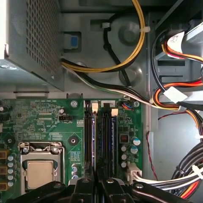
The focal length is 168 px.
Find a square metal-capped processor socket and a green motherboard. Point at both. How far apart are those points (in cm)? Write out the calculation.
Square metal-capped processor socket: pixel (40, 173), depth ≈ 19.1 cm
Green motherboard: pixel (47, 122), depth ≈ 19.8 cm
Gap across the image ≈ 5.8 cm
Depth gap = 19.8 - 19.1 = 0.7 cm
Total distance = √(gap across the image² + depth gap²) = √(5.8² + 0.7²) = 5.8 cm
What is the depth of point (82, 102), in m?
0.198
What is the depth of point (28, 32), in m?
0.078
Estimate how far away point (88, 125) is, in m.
0.191
